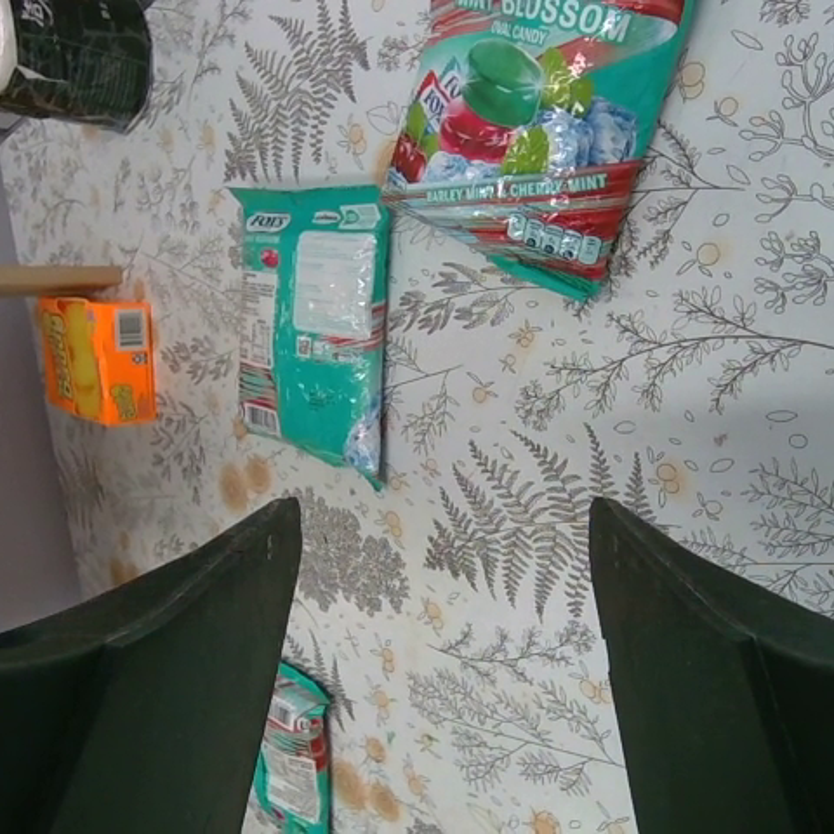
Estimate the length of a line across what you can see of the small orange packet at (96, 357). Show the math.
Real span ≈ 10.3 cm
Edge pixels: (93, 302), (100, 423)
Span in pixels = √((100 - 93)² + (423 - 302)²) = 121 px
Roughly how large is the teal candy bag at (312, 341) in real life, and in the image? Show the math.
Real span ≈ 15.9 cm
Edge pixels: (310, 190), (314, 456)
Span in pixels = √((314 - 310)² + (456 - 190)²) = 266 px
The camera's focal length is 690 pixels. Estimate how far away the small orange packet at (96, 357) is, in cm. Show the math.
Distance from the camera = focal length × real span / span in pixels = 690 × 10.3 / 121 = 58.7 cm
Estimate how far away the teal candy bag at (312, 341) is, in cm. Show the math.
Distance from the camera = focal length × real span / span in pixels = 690 × 15.9 / 266 = 41.2 cm
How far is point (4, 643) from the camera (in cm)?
7.3
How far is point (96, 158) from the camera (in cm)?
59.7
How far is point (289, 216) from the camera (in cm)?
40.9
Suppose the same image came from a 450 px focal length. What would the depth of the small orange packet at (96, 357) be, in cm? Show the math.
Distance from the camera = focal length × real span / span in pixels = 450 × 10.3 / 121 = 38.3 cm
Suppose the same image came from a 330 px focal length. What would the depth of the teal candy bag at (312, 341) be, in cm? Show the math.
Distance from the camera = focal length × real span / span in pixels = 330 × 15.9 / 266 = 19.7 cm
